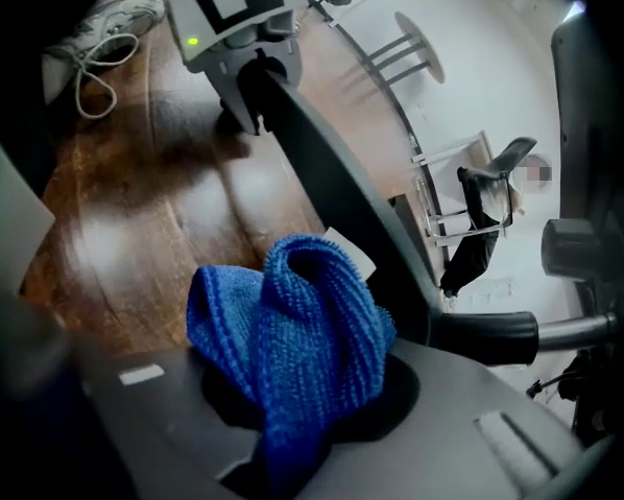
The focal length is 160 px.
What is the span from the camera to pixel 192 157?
0.472 ft

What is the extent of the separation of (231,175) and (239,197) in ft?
0.103

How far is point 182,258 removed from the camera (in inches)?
5.23

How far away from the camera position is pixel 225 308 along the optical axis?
61mm

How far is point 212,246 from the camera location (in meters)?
0.155

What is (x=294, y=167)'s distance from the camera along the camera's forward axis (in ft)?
0.419

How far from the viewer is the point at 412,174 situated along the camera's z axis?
1.080 m

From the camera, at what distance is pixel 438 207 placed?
191.9 centimetres

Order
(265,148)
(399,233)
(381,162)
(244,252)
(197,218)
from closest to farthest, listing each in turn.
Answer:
(399,233)
(197,218)
(244,252)
(265,148)
(381,162)

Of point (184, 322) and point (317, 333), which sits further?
point (184, 322)

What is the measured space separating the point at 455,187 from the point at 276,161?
259.3cm

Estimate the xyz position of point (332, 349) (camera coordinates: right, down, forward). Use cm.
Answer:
(0.8, 4.0, 5.7)

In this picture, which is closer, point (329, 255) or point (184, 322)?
point (329, 255)

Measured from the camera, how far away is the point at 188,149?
0.140 metres

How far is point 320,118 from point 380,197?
0.084m

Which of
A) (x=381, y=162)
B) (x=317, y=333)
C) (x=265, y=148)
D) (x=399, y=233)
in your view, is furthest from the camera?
(x=381, y=162)

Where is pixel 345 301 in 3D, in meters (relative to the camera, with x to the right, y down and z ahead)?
(0.014, 0.021, 0.061)

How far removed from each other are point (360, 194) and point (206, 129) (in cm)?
21.7

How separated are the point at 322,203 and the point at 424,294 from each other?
10.6cm

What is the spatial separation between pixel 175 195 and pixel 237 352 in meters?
0.170

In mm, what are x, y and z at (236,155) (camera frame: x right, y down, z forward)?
(-102, -127, 182)

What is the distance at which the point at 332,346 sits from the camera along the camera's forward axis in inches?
2.28
